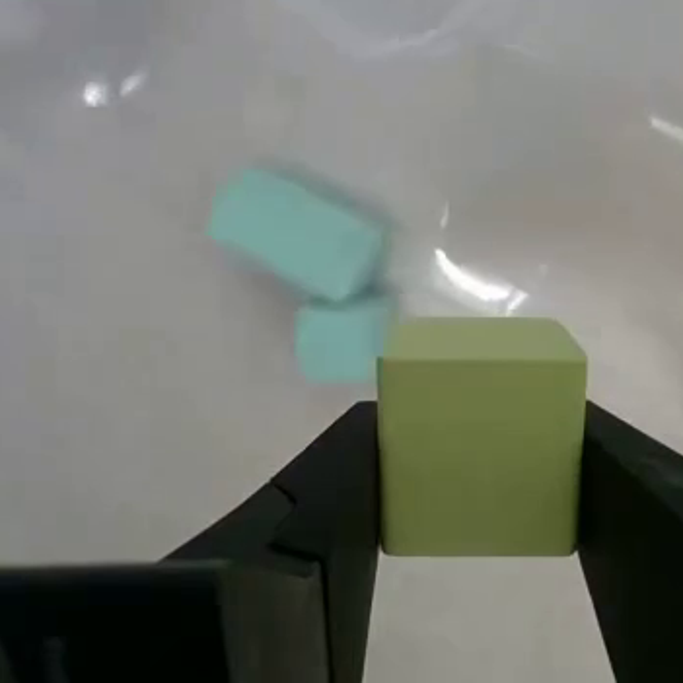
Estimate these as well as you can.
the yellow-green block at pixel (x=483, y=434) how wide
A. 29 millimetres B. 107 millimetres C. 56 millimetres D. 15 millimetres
A
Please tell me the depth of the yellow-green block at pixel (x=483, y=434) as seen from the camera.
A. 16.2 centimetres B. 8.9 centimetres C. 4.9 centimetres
B
